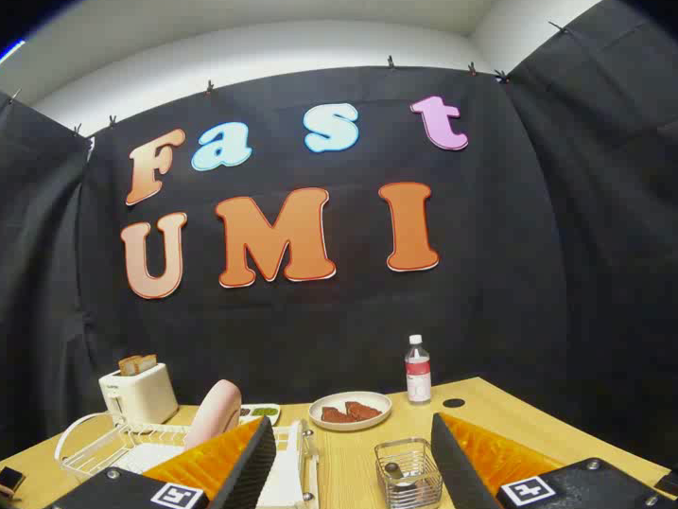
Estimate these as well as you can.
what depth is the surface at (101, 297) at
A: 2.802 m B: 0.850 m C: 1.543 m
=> B
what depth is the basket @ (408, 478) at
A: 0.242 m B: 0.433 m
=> A
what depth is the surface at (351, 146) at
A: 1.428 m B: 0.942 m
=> B
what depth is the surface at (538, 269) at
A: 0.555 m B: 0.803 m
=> B
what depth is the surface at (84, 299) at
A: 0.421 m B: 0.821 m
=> B
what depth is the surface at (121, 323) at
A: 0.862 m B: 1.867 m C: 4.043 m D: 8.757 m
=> A
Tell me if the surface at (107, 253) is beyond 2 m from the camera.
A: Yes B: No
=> B
